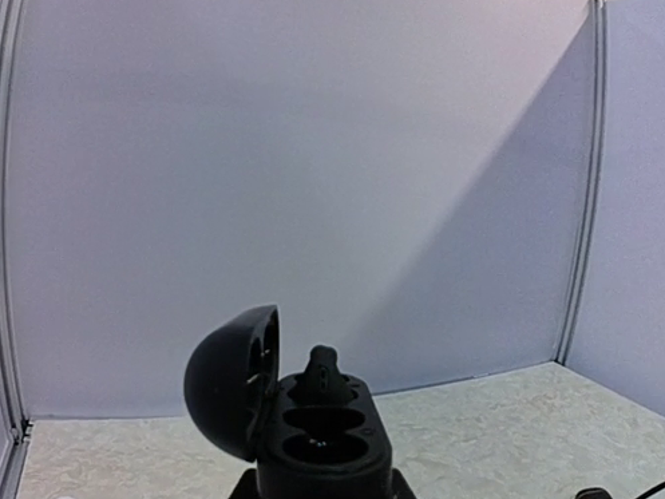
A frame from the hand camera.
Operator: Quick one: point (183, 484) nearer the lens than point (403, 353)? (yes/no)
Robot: yes
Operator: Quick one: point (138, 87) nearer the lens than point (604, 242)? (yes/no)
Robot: yes
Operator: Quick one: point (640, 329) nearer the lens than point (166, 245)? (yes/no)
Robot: no
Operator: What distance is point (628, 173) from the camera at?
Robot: Looking through the camera, point (628, 173) is about 0.898 metres away.
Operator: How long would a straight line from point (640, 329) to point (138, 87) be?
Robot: As the crow flies, point (640, 329) to point (138, 87) is 1.086 metres.
